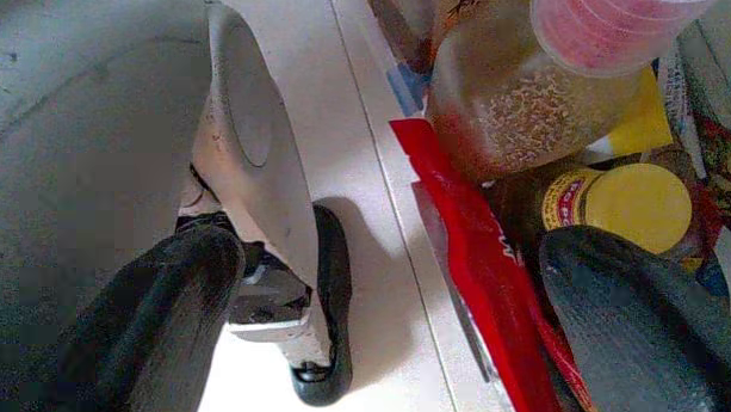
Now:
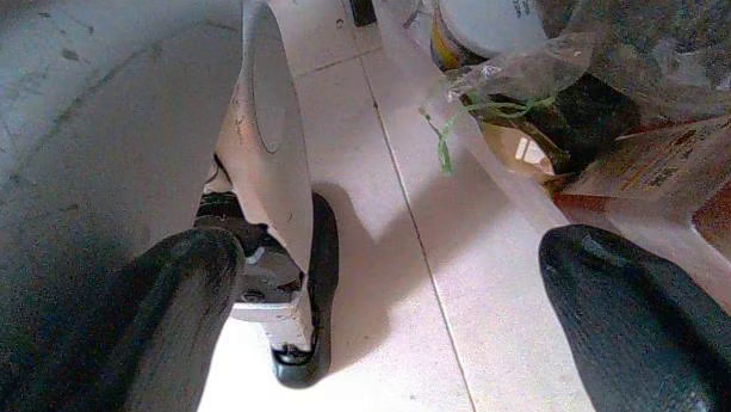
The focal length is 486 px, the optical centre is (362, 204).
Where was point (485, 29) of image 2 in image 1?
out of view
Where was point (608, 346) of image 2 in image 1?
on the gripper
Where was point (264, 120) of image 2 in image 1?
moved
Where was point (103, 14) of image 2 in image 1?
moved
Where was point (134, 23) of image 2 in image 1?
moved
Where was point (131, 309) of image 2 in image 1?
on the gripper
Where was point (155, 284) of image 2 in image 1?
on the gripper
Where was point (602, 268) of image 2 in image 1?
on the gripper
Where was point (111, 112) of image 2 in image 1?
moved
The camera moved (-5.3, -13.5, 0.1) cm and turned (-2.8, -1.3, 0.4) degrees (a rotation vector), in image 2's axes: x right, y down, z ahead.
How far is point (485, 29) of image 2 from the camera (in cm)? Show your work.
Same point in image 1: out of view, so can't triangulate
Estimated depth ≈ 22.0 cm
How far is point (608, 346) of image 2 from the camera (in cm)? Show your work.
Same point in image 1: it moves with the camera, so can't triangulate
Estimated depth ≈ 7.8 cm
